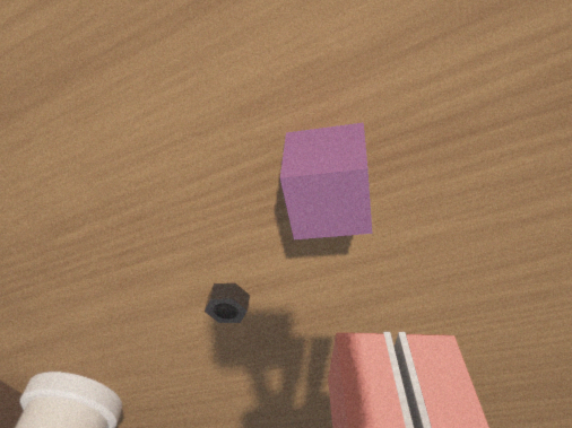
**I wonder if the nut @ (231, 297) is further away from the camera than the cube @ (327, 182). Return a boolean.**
true

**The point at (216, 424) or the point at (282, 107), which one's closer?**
The point at (282, 107) sits closer.

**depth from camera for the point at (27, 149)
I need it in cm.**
24.4 cm or so.

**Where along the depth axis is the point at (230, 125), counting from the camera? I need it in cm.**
It's 22.7 cm away.

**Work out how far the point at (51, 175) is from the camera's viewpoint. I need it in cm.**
It's about 25.4 cm away.

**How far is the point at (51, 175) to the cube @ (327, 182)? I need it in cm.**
Around 15.8 cm, point to point.

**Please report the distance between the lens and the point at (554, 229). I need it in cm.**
Approximately 25.6 cm.

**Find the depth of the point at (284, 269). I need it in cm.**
I'd estimate 29.1 cm.

